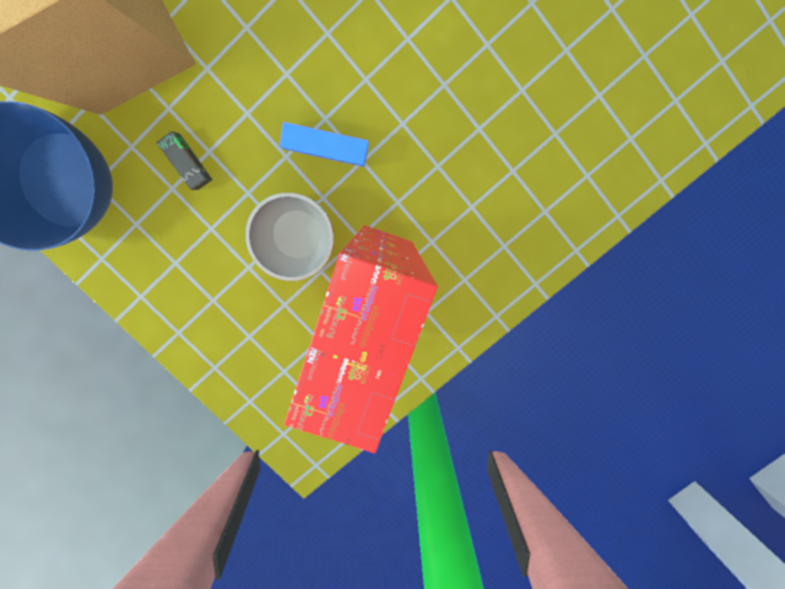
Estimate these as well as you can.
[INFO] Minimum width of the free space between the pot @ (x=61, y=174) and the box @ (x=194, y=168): 5.1 cm
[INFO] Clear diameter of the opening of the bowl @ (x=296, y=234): 7.8 cm
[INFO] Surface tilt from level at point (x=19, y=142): 63°
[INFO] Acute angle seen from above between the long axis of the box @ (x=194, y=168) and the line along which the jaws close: 56°
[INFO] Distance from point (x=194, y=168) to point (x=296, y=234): 11.5 cm
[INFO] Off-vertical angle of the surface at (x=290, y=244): 90°
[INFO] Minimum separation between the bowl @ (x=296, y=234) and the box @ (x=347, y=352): 2.1 cm
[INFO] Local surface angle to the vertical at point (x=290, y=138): 90°
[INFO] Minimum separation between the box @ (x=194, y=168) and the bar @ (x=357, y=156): 8.1 cm
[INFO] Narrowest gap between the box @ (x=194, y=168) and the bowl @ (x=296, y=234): 6.0 cm
